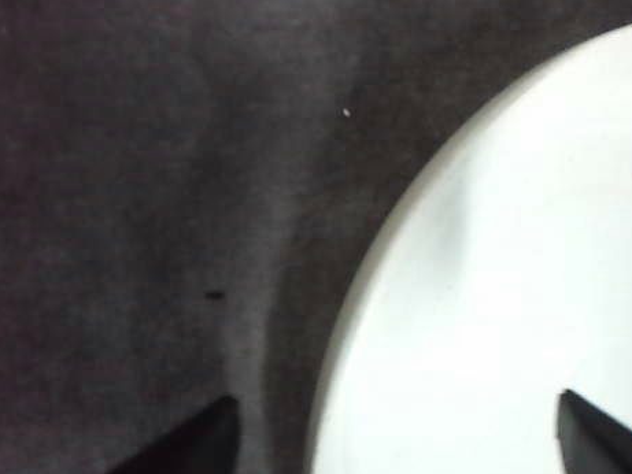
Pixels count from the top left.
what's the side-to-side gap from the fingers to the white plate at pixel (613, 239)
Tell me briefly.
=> About 61 millimetres right.
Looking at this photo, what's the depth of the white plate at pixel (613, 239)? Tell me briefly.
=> Roughly 183 millimetres from the viewpoint.
